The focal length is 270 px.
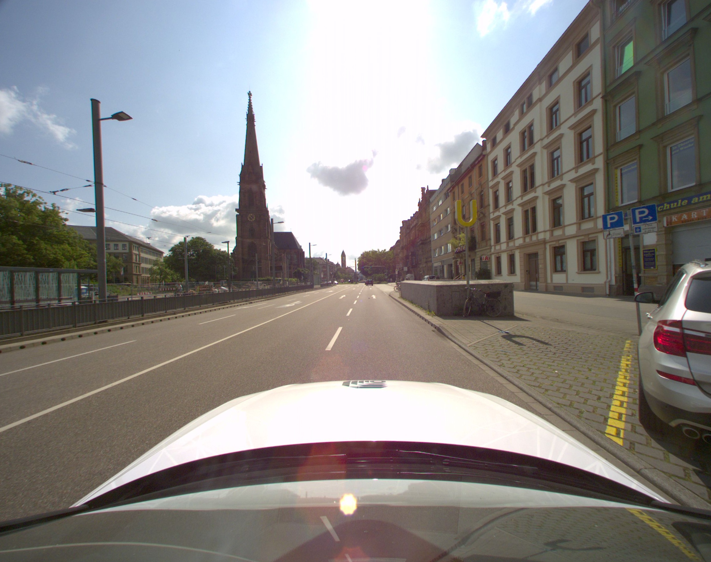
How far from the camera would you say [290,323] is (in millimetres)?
9823

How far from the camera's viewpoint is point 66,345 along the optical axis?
792 cm

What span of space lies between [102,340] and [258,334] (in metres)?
5.15

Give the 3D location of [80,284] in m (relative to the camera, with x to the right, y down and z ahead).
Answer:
(-20.71, 0.35, 19.65)

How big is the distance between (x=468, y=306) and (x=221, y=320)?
10399mm

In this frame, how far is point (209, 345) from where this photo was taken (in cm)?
656

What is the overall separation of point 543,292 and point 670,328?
20847 mm

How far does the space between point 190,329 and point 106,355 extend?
332cm

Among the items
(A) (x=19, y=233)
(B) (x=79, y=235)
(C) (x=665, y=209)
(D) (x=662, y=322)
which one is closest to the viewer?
(D) (x=662, y=322)

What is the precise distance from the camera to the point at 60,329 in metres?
9.17

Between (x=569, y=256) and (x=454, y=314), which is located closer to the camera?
(x=454, y=314)

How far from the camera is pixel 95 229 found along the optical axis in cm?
1065

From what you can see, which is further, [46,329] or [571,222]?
[571,222]

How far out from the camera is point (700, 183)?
10931 mm

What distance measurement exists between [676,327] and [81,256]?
87681mm

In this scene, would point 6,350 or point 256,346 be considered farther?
point 6,350

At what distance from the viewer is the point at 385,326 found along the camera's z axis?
8989 millimetres

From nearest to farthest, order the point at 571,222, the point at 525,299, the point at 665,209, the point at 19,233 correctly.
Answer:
1. the point at 665,209
2. the point at 525,299
3. the point at 571,222
4. the point at 19,233

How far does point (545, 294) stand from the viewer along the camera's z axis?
17823 millimetres

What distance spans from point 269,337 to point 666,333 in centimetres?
729

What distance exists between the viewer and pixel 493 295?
1038cm

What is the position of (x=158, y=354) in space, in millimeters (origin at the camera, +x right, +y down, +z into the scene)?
(-4440, 1631, 5849)

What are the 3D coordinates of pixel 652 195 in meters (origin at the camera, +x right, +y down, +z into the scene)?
(14.14, -3.99, 12.88)
